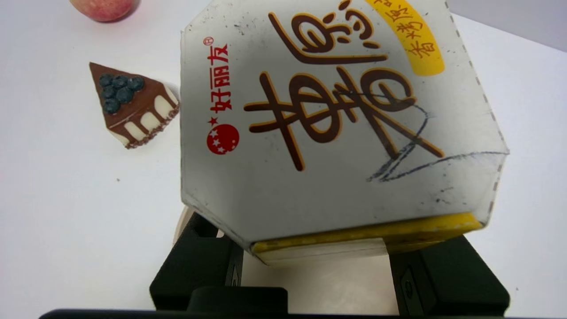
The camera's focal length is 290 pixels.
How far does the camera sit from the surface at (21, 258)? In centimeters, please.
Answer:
27.6 centimeters
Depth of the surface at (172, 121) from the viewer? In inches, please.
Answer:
13.1 inches
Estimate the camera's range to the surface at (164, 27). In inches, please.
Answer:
15.2 inches
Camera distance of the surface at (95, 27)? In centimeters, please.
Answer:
38.4 centimeters
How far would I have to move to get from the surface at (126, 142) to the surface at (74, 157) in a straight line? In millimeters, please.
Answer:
67 millimeters
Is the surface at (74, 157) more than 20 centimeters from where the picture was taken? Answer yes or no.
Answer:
yes
